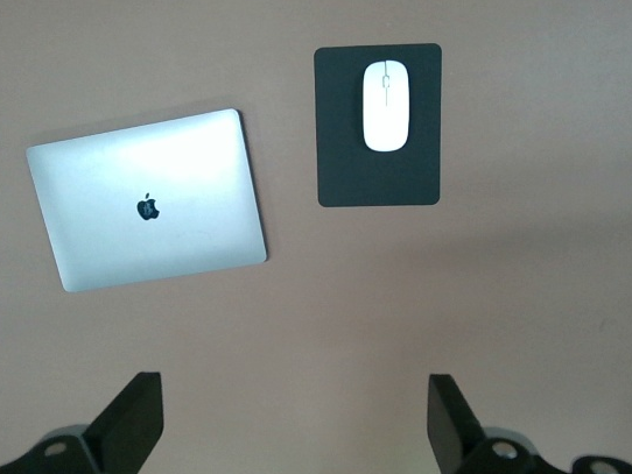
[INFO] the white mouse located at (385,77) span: 0.11 m.
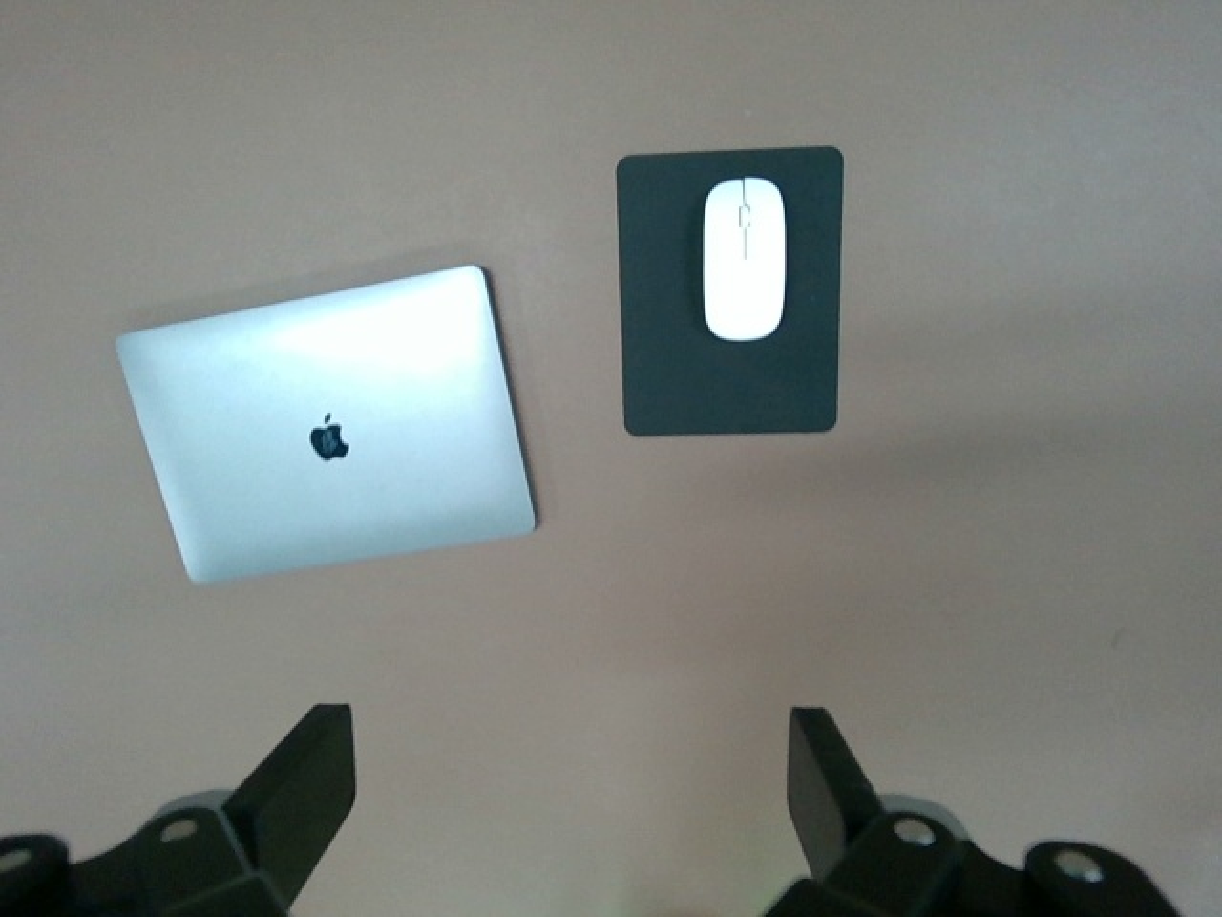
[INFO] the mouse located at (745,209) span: 0.11 m.
